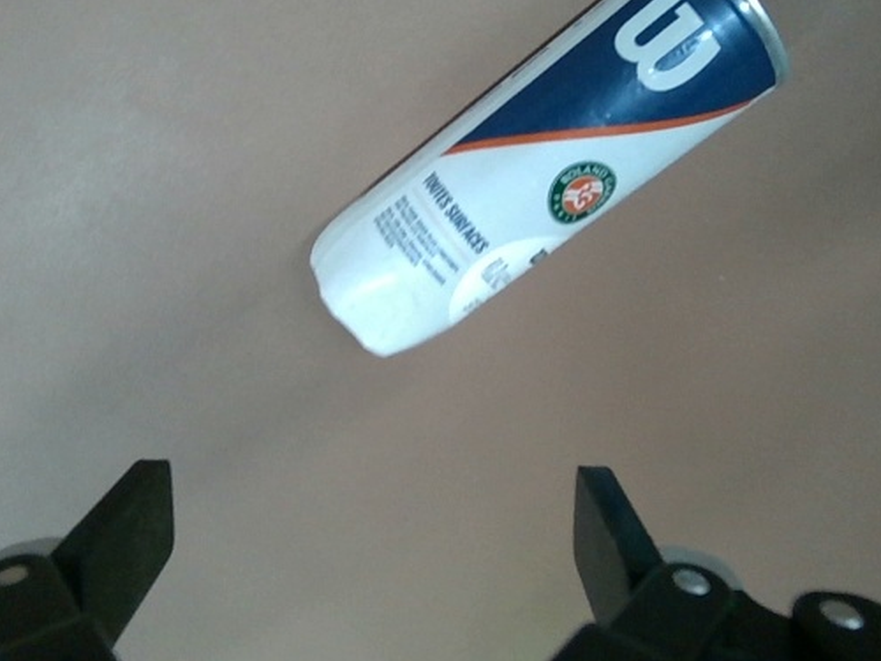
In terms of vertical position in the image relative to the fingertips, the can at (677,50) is further up.
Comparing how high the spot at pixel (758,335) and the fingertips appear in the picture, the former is higher.
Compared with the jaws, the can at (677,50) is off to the right.
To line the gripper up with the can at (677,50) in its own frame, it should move 10.8 cm right and 12.8 cm up.
